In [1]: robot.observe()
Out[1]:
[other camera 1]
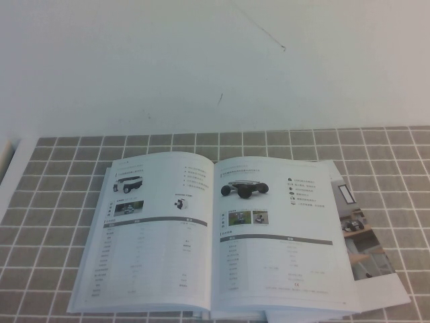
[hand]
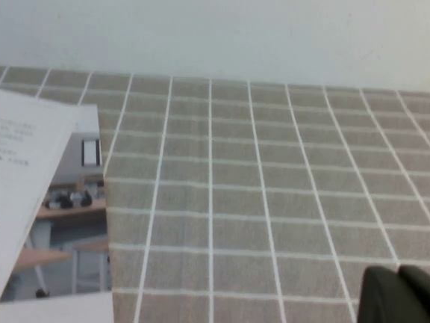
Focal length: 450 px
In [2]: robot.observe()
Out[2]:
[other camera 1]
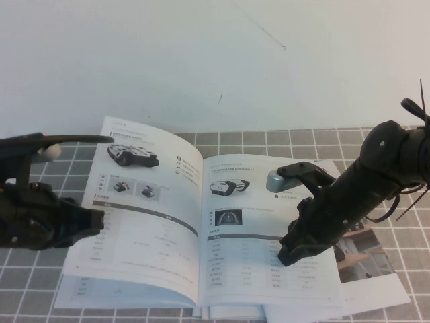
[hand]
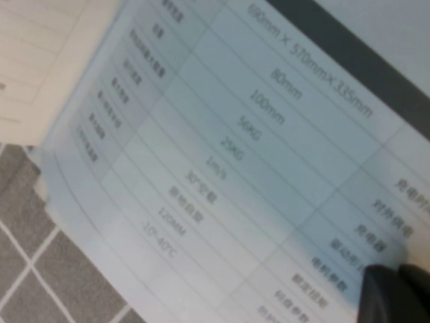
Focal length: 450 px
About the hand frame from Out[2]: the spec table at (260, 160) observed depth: 13.3 cm.
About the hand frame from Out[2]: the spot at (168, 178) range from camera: 14.7 cm.
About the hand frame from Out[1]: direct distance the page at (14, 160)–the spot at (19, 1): 22.2 cm.
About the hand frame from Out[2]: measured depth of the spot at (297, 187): 12.9 cm.
